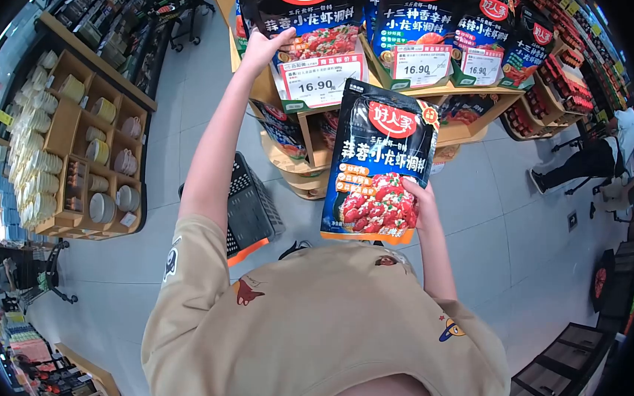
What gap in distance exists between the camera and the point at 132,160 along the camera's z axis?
1487 millimetres

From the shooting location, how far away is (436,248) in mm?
365

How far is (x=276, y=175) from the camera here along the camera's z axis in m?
1.605

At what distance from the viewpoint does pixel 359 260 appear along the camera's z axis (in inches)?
16.19

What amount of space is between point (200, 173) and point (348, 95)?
250 mm

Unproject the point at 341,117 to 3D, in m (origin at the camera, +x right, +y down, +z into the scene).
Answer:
(0.039, -0.125, 0.338)

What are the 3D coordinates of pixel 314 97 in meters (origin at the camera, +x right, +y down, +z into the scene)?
(-0.003, -0.190, 0.401)

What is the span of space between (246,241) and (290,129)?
99.5 centimetres

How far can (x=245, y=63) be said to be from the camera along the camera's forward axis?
304 mm

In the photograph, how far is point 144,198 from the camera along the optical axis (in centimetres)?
157.1

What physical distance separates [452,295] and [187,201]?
1.582ft

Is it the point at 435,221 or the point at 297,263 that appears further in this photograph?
the point at 297,263

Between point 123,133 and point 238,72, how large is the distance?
81.69 inches

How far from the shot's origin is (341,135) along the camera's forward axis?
34.4cm

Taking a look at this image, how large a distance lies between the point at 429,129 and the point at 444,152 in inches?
33.56

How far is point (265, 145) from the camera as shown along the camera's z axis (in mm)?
848

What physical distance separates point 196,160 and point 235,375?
0.895 ft

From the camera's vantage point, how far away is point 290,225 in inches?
58.09

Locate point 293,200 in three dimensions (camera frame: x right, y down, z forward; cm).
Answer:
(-15.7, 1.4, 151.4)
